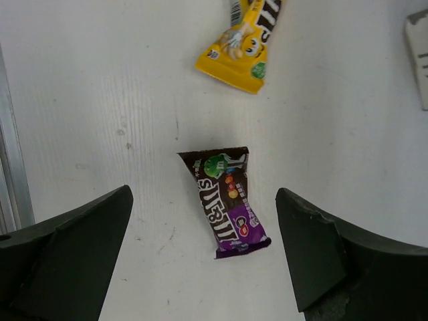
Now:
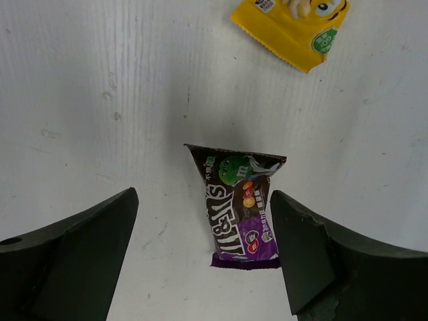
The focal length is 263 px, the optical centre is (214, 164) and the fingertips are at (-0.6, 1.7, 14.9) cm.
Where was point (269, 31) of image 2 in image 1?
[222, 71]
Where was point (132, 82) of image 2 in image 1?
[137, 120]
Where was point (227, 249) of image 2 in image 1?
[223, 236]
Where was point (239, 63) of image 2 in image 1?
[208, 95]
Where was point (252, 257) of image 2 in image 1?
[245, 240]
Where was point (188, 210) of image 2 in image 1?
[190, 214]
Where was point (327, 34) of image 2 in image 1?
[258, 66]
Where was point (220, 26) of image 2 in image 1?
[191, 74]
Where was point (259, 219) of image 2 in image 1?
[244, 207]
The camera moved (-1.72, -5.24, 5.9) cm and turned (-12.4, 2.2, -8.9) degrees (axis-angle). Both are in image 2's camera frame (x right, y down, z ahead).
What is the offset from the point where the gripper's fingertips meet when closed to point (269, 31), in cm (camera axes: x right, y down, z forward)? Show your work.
Same point in image 1: (222, 71)
Lens distortion: small
Without the rotation = (222, 71) rotated by (12.4, -2.2, 8.9) degrees = (233, 3)
Parallax in x = 233 - 269 = -36 px
Pixels from centre = 233 - 214 = 19 px
Depth = (focal length · move right - pixels from centre · move ahead) / parallax = (263 · (-1.72) - 19 · 5.9) / (-36) = (-452.36 - 112.1) / (-36) = -564.46 / (-36) = 15.7 cm
Right of the camera = (x - centre x) · depth / focal length = (269 - 214) · 15.7 / 263 = 3.3 cm
Down from the camera = (y - centre y) · depth / focal length = (31 - 164) · 15.7 / 263 = -7.9 cm
Offset = (right, down, depth) - fingertips = (3.3, -7.9, 15.7) - (-0.6, 1.7, 14.9) = (3.9, -9.6, 0.8) cm
Between the fingers? no
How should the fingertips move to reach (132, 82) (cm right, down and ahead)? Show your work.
Same point in image 1: (137, 120)
Lens distortion: small
Without the rotation = (137, 120) rotated by (12.4, -2.2, 8.9) degrees = (133, 44)
Parallax in y = 44 - 82 = -38 px
Pixels from centre = 44 - 164 = -120 px
Depth = (focal length · move down - pixels from centre · move ahead) / parallax = (263 · (-5.24) - (-120) · 5.9) / (-38) = (-1378.12 - (-708)) / (-38) = -670.12 / (-38) = 17.6 cm
Right of the camera = (x - centre x) · depth / focal length = (132 - 214) · 17.6 / 263 = -5.5 cm
Down from the camera = (y - centre y) · depth / focal length = (82 - 164) · 17.6 / 263 = -5.5 cm
Offset = (right, down, depth) - fingertips = (-5.5, -5.5, 17.6) - (-0.6, 1.7, 14.9) = (-4.9, -7.2, 2.7) cm
Between the fingers? no
